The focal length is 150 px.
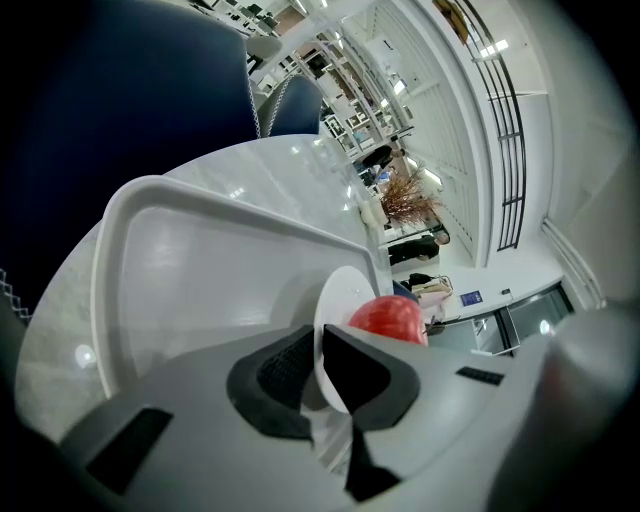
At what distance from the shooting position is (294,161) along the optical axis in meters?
0.246

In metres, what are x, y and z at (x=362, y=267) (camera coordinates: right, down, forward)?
(0.094, 0.029, 0.320)

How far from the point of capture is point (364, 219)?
1.647ft

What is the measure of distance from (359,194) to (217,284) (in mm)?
658

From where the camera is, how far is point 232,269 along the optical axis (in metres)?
0.100

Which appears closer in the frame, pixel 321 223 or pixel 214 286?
pixel 214 286

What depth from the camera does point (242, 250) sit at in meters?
0.110

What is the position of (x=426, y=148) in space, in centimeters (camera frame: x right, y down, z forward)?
(312.3, -307.6, 331.7)

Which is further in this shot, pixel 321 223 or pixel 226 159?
pixel 321 223

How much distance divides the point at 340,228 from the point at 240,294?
0.261 metres

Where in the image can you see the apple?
(389, 314)

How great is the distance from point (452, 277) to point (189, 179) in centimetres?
433.4

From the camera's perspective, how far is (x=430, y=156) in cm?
336.6

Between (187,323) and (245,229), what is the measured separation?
0.079 m

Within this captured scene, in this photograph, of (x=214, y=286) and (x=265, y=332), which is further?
(x=265, y=332)

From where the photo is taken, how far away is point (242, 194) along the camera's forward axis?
0.137 m

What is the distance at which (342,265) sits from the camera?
247 millimetres

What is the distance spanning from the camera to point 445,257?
3327 millimetres
